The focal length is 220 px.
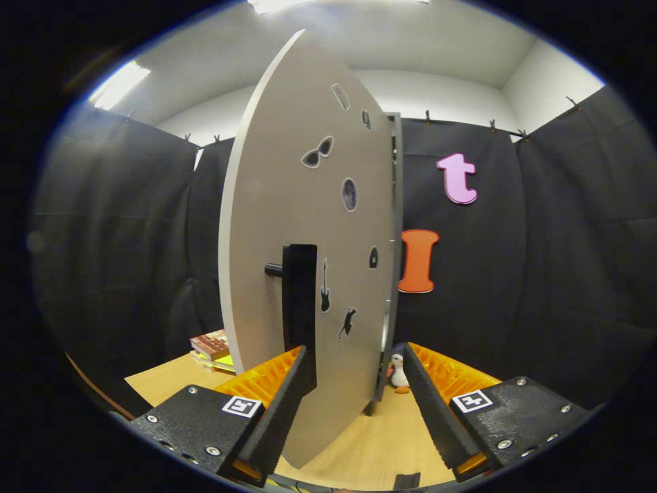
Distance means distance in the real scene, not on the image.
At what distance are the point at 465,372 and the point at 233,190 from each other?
7.12 inches

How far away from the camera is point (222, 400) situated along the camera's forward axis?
0.06 meters

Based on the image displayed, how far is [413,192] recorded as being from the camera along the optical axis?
0.87 meters

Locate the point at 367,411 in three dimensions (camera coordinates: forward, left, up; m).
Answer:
(0.475, -0.094, -0.549)

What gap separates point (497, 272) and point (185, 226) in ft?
5.43

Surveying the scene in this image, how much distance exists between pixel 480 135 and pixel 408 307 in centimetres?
100.5

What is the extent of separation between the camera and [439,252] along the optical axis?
0.83m

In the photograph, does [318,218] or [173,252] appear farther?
[173,252]

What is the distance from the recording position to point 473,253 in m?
0.77

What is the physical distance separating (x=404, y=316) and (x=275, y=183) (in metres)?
0.87

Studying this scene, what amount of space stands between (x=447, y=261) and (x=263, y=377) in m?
0.88

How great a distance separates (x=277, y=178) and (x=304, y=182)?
34 mm

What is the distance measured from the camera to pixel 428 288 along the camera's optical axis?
832 mm

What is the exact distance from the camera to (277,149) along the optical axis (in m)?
0.16

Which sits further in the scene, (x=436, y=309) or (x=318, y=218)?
(x=436, y=309)

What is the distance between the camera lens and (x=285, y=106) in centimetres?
15.8

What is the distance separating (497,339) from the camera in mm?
699

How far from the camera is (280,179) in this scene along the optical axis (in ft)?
0.55

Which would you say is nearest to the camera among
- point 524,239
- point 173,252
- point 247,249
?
point 247,249

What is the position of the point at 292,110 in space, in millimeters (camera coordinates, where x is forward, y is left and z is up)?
(167, 37, 141)

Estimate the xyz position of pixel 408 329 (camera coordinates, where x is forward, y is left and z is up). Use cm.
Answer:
(84.8, -33.2, -40.6)

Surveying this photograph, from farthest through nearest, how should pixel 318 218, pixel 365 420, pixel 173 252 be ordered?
1. pixel 173 252
2. pixel 365 420
3. pixel 318 218
